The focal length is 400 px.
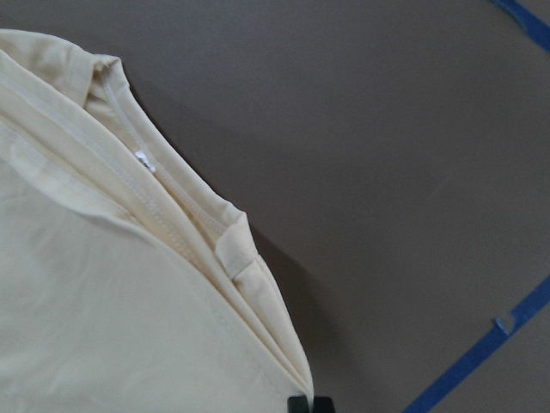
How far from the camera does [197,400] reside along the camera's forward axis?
0.21 m

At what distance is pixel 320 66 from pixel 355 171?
6.6 centimetres

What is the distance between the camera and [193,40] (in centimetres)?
25.1

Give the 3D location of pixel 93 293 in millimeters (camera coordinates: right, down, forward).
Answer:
(-113, 55, 245)

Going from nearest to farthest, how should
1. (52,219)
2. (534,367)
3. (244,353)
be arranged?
(244,353), (534,367), (52,219)

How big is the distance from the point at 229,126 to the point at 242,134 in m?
0.01

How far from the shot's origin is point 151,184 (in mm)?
228

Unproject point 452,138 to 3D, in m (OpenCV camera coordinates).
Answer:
(0.099, -0.038, 0.224)

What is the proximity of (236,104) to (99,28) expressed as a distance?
10.9 cm

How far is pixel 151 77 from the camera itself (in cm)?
25.8

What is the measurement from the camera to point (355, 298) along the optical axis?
24.1 centimetres

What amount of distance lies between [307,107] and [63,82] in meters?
0.16

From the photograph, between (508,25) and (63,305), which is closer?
(508,25)

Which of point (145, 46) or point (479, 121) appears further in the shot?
point (145, 46)

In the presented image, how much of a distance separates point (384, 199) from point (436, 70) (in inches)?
3.03

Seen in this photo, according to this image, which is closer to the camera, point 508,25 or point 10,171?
point 508,25

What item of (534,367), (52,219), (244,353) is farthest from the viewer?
(52,219)

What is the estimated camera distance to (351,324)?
0.24 meters

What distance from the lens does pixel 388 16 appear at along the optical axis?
0.742 ft

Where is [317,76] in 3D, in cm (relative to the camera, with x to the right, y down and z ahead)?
(2.5, -7.7, 23.7)

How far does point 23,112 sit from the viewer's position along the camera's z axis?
23.7 cm

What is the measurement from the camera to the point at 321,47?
0.23 metres

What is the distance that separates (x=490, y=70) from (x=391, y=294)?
0.14m
